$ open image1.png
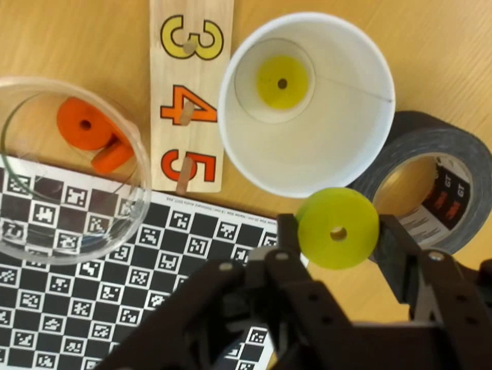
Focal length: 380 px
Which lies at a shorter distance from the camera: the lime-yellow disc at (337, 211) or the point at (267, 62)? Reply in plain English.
Measured from the camera, the closer of the lime-yellow disc at (337, 211) and the point at (267, 62) is the lime-yellow disc at (337, 211).
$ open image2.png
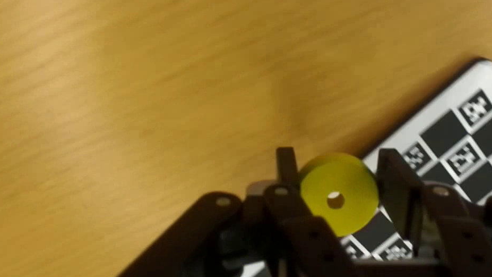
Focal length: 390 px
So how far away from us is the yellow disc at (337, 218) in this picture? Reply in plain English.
In this image, the depth of the yellow disc at (337, 218) is roughly 0.159m.
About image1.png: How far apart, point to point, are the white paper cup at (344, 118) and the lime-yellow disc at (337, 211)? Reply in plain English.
Taking depth into account, the white paper cup at (344, 118) and the lime-yellow disc at (337, 211) are 0.087m apart.
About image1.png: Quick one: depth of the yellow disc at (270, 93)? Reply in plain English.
The z-distance from the camera to the yellow disc at (270, 93) is 0.276m.
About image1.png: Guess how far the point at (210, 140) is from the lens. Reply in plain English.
The picture puts the point at (210, 140) at a depth of 0.283m.
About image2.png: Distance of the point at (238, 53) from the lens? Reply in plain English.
The range from the camera to the point at (238, 53) is 0.179m.
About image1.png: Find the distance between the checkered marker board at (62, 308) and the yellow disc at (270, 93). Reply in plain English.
Between the checkered marker board at (62, 308) and the yellow disc at (270, 93), the distance is 0.248m.
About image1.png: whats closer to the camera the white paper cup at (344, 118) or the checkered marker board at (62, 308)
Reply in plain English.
Of the white paper cup at (344, 118) and the checkered marker board at (62, 308), nearest the camera position is the white paper cup.
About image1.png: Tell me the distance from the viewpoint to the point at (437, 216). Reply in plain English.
The camera depth at the point at (437, 216) is 0.309m.
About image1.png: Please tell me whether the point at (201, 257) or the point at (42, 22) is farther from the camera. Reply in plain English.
Of the point at (201, 257) and the point at (42, 22), the more distant from the viewpoint is the point at (201, 257).
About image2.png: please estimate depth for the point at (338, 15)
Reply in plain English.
In camera coordinates, the point at (338, 15) has a depth of 0.174m.
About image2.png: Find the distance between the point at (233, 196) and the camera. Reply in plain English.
The distance between the lens and the point at (233, 196) is 0.123m.
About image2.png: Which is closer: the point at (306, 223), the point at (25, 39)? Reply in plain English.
Depth-wise, of the point at (306, 223) and the point at (25, 39), the nearer is the point at (306, 223).
